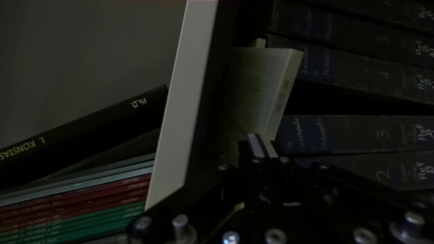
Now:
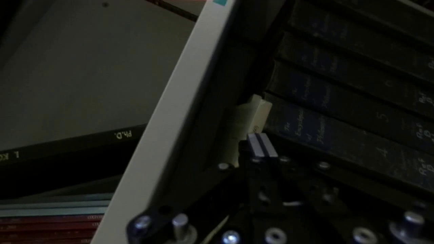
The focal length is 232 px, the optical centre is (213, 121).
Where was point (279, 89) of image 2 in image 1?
[281, 28]
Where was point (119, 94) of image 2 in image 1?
[109, 58]
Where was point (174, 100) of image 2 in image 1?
[189, 61]
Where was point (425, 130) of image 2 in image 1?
[423, 46]
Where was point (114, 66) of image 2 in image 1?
[95, 29]
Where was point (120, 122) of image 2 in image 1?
[119, 87]
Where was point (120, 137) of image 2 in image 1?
[135, 105]
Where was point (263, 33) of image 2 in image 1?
out of view
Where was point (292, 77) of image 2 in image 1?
[292, 12]
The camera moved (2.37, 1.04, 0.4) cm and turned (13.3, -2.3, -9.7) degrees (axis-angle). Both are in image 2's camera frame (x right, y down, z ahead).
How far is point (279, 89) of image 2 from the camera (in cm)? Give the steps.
In image 1: (281, 28)
Lens distortion: small
Without the rotation = (281, 28) rotated by (-13.3, 2.3, 9.7) degrees = (297, 98)
Shift in x = 297 - 279 = 18 px
Pixels from centre = 297 - 213 = 84 px
Depth = (focal length * move right - pixels from centre * move ahead) / shift = (232 * 2.37 - 84 * 0.4) / 18 = (549.84 - 33.6) / 18 = 516.24 / 18 = 28.7 cm
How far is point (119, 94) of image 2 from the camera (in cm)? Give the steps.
In image 1: (109, 58)
Lens distortion: small
Without the rotation = (109, 58) rotated by (-13.3, 2.3, 9.7) degrees = (131, 99)
Shift in x = 131 - 119 = 12 px
Pixels from centre = 131 - 213 = -82 px
Depth = (focal length * move right - pixels from centre * move ahead) / shift = (232 * 2.37 - (-82) * 0.4) / 12 = (549.84 - (-32.8)) / 12 = 582.64 / 12 = 48.6 cm
